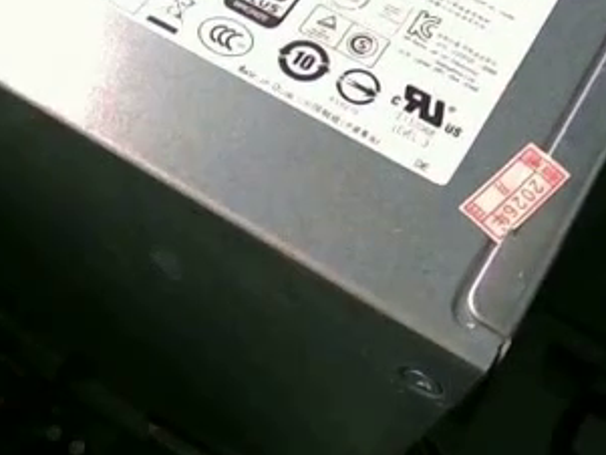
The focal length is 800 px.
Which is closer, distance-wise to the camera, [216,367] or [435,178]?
[435,178]

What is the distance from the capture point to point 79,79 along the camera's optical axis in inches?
4.23

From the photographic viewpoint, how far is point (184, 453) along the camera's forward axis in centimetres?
22.4

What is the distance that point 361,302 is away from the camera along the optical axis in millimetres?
97

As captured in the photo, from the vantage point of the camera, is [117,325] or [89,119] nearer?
[89,119]

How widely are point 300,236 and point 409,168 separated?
1.8cm

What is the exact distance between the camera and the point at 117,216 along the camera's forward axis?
121mm

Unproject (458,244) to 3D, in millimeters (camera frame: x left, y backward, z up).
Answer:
(-19, -100, -2)

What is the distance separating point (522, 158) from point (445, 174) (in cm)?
1.1

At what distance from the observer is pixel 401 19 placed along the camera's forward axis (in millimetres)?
116

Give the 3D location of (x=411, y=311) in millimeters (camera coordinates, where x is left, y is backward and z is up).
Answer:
(-13, -96, -10)

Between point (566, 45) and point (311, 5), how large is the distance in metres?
0.04

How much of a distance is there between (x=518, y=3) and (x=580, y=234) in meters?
0.12

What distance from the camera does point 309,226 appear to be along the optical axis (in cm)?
10.0

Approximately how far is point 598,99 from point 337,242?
0.143 feet

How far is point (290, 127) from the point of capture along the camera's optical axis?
0.349 ft

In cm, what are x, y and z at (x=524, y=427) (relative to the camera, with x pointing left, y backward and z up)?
(-6.9, -24.5, -6.3)

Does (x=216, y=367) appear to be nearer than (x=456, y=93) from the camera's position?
No

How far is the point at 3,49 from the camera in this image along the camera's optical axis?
0.11m

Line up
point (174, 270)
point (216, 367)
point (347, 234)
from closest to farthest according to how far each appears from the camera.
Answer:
point (347, 234)
point (174, 270)
point (216, 367)

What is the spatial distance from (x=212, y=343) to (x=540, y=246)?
2.64 inches

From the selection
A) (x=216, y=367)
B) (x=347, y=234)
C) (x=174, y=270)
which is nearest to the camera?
(x=347, y=234)

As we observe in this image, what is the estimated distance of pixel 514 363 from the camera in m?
0.25
